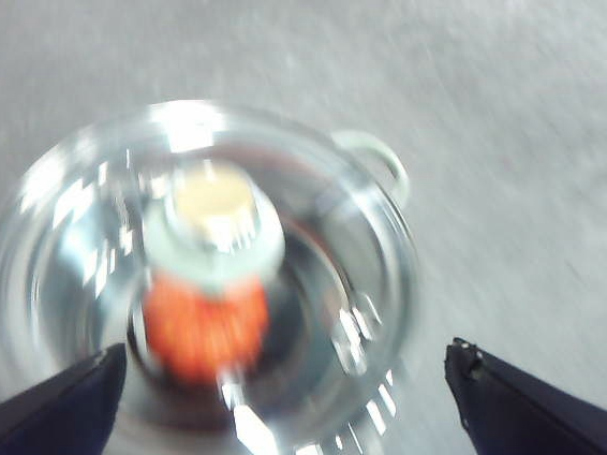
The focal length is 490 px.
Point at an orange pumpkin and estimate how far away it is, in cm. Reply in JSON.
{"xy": [201, 328], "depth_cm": 30.0}
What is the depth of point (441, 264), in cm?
45.7
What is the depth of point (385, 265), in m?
0.31
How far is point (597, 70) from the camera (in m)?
0.61
